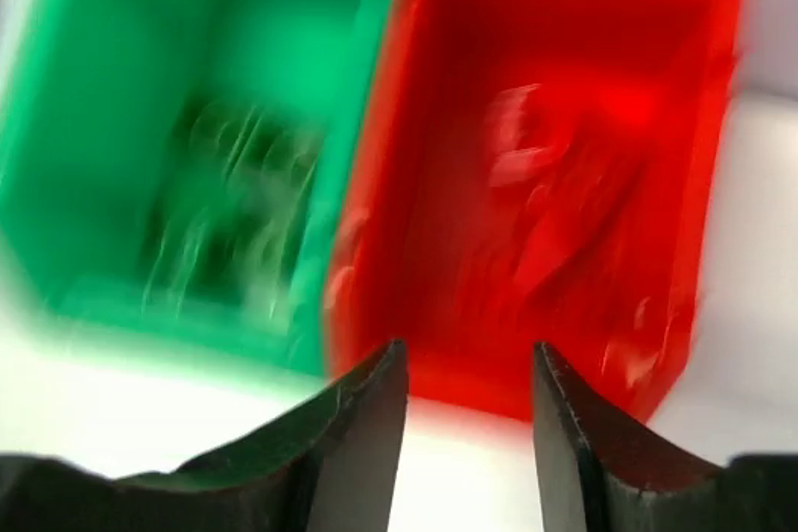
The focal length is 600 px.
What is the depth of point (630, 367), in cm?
22.7
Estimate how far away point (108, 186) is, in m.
0.236
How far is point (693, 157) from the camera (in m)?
0.208
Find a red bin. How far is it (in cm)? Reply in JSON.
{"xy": [704, 193], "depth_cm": 20.4}
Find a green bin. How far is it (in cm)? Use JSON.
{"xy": [79, 102], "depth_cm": 21.5}
